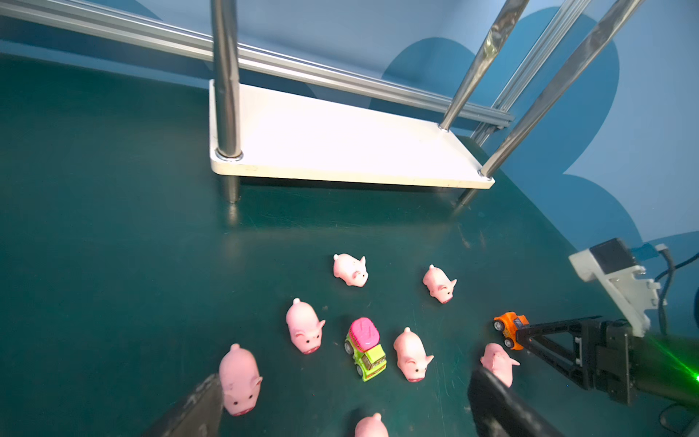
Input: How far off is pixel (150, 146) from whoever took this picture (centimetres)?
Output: The camera is 34.1cm from pixel (150, 146).
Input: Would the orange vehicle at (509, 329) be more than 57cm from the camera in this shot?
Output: No
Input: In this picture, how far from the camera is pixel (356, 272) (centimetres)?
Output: Roughly 29.5cm.
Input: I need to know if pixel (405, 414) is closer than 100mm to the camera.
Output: No
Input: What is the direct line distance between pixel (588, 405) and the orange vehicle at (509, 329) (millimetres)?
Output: Straight line: 138mm.
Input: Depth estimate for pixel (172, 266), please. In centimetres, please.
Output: Pixel (172, 266) sits about 25.7cm away.
